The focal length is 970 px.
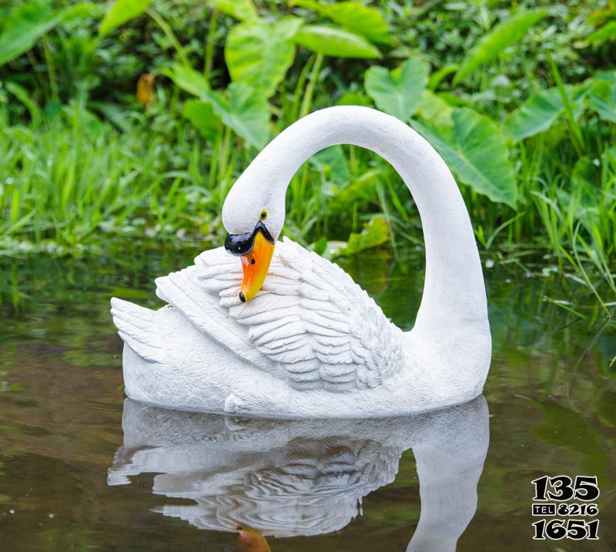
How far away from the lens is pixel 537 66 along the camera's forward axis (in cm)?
876

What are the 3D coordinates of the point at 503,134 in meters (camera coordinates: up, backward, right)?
(0.94, -6.45, 1.30)

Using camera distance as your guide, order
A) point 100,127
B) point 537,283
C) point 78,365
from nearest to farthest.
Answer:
point 78,365, point 537,283, point 100,127

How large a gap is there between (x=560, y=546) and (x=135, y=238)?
4316mm

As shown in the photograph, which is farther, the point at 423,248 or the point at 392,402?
the point at 423,248

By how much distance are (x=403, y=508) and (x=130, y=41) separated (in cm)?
811

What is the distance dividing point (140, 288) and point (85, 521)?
2.62 meters

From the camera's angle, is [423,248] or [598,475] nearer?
[598,475]

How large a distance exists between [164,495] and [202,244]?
344 centimetres

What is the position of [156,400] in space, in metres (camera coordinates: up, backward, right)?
(-0.50, -3.89, -0.61)

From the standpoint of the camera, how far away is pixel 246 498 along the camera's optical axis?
10.2ft

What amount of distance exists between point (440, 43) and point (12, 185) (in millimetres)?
4279

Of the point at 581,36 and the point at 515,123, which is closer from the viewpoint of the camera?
the point at 515,123

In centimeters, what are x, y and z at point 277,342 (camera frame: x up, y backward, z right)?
(-25, -365, -11)

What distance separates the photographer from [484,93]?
755 cm

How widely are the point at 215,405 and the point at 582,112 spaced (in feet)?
13.8

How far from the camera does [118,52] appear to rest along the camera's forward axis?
10.0 metres

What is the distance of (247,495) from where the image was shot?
3.13 metres

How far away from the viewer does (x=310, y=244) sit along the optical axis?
6410 millimetres

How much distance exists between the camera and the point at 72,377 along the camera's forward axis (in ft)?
13.6

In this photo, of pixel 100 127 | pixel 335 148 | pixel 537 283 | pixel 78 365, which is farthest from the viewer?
pixel 100 127

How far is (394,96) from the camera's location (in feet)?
21.4

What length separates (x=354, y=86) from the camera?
26.8 feet
